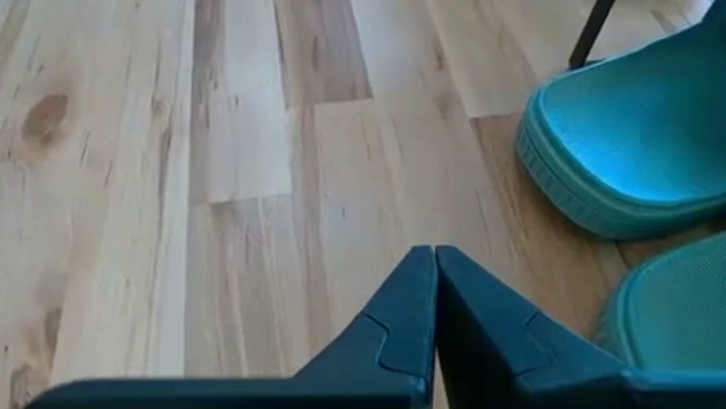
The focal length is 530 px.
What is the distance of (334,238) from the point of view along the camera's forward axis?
219 millimetres

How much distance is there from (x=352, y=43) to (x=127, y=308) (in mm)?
171

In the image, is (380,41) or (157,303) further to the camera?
(380,41)

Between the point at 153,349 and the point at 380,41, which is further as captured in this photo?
the point at 380,41

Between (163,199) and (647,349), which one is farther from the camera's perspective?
(163,199)

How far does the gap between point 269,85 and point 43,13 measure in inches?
5.40

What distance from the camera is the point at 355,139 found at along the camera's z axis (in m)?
0.25

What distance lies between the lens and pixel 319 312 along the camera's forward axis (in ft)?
0.66

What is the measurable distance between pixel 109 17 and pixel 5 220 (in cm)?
12.9

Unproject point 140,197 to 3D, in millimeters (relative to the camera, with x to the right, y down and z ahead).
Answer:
(-94, -3, 228)

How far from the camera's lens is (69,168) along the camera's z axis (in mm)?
235

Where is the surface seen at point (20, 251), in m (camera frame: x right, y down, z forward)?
(-0.135, 0.018, 0.214)

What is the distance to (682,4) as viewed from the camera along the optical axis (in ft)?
1.02

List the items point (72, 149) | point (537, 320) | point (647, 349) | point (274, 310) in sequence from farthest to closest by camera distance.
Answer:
point (72, 149), point (274, 310), point (647, 349), point (537, 320)

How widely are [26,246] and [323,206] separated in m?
0.12

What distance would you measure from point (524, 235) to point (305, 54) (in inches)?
5.77

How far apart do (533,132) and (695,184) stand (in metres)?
0.07

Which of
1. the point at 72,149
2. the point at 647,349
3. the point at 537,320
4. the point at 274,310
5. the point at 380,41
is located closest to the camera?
the point at 537,320

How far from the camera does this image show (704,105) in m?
0.23

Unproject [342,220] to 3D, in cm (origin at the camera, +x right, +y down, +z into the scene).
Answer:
(-0.8, 0.7, 22.4)

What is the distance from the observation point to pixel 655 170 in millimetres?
204

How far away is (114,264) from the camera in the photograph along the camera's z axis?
211 millimetres

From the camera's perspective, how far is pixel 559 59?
28.1cm
